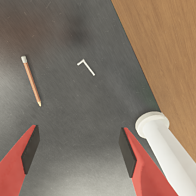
The camera is separated from the pencil at pixel (x=31, y=79) by 33.3 cm.
From where the picture was taken, the hex key at pixel (x=86, y=65) is about 34.0 cm away.
The segment joining the hex key at pixel (x=86, y=65) and the spot at (x=44, y=96) has a length of 14.1 cm.
The estimated depth of the spot at (x=98, y=159) from the camera is 52.1 cm.
The estimated distance from the spot at (x=133, y=83) to the pencil at pixel (x=31, y=79) is 25.6 cm.
The spot at (x=127, y=120) and the spot at (x=73, y=127) are 16.4 cm apart.
